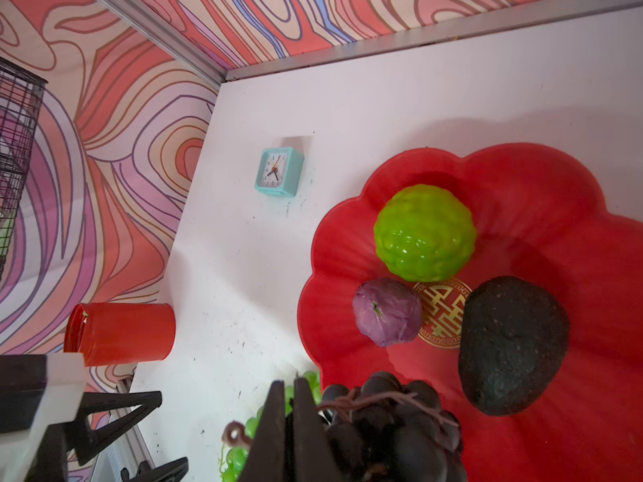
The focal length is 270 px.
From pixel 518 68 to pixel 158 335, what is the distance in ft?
2.013

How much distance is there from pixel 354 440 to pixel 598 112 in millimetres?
299

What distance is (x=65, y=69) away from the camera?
1.372ft

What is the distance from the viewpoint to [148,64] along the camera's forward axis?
509mm

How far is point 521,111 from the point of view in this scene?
26.2 cm

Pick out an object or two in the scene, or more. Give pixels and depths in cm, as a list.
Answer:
- bumpy lime-green ball (424, 234): 21.6 cm
- black avocado (513, 346): 18.6 cm
- small purple fruit (386, 310): 23.5 cm
- teal clock (279, 171): 38.5 cm
- red flower-shaped fruit bowl (608, 258): 18.6 cm

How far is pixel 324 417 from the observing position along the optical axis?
0.076 meters

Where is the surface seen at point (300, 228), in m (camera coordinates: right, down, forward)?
(-0.032, -0.016, 0.377)

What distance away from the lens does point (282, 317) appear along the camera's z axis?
14.36 inches

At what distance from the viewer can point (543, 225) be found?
8.41 inches

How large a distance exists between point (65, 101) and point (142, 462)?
0.627 metres

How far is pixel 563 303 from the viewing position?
0.206 meters

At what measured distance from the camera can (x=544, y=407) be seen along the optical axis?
0.202m

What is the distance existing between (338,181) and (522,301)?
227 millimetres

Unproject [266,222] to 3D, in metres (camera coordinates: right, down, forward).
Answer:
(-0.088, -0.027, 0.418)

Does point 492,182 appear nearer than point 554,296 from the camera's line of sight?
No

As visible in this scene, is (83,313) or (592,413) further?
(83,313)

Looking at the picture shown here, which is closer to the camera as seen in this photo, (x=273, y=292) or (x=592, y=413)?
(x=592, y=413)
